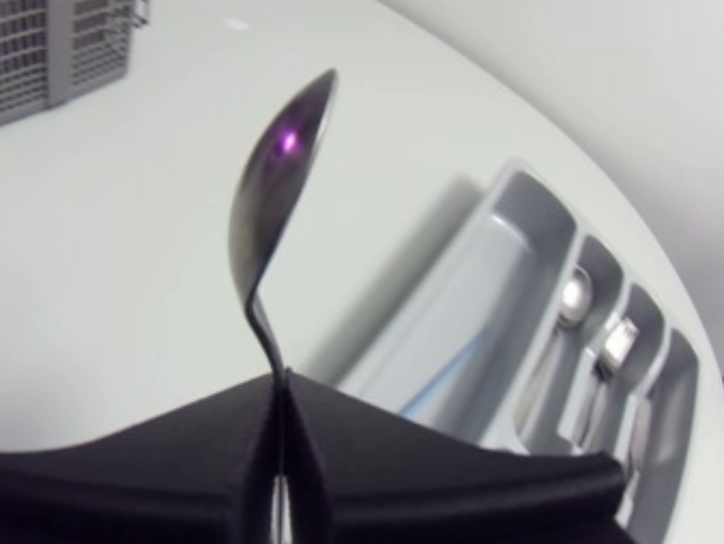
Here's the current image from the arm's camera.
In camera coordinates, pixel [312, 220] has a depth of 35.3 cm.
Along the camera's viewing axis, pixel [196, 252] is 29.7 cm out.
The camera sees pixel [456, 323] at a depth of 35.8 cm.
